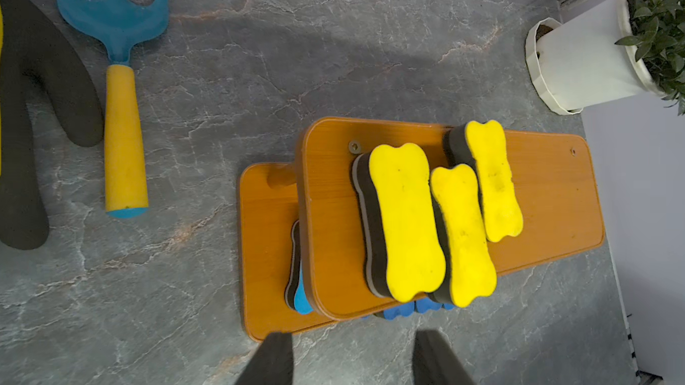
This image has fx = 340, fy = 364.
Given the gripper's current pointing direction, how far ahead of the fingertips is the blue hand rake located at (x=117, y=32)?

20.1 cm

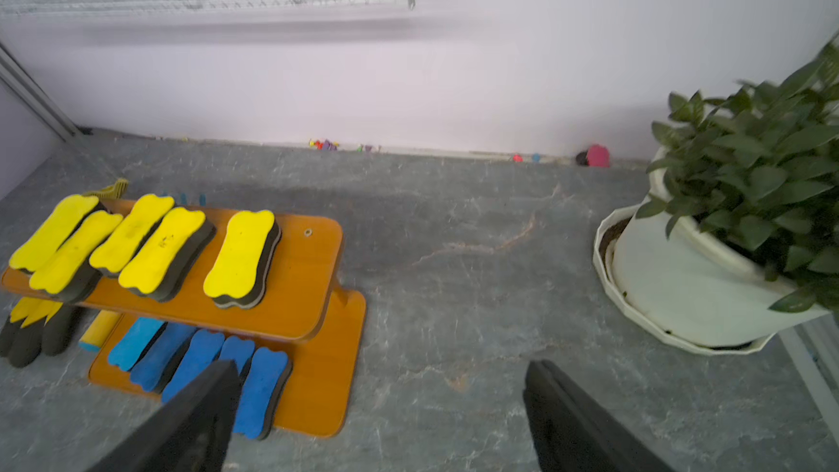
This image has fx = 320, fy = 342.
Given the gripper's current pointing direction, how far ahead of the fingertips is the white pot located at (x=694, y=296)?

15.1 cm

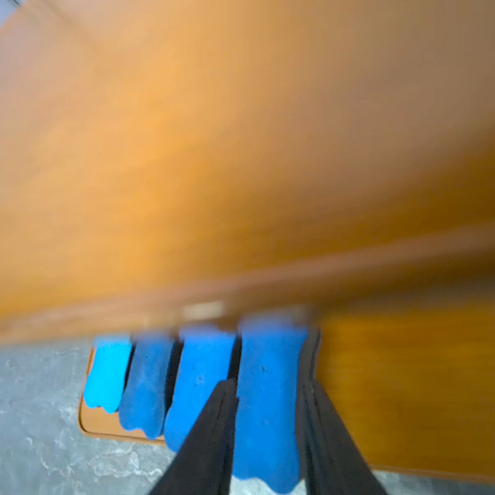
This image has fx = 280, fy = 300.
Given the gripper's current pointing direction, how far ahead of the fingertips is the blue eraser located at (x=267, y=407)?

1.6 cm

